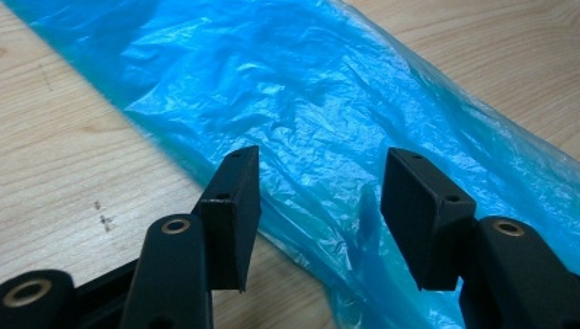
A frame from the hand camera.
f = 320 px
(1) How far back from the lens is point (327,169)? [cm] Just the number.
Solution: 12.5
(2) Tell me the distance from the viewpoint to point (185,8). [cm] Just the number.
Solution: 15.2
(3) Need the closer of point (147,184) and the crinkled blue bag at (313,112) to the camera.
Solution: point (147,184)
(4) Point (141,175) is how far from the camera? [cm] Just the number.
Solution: 11.6
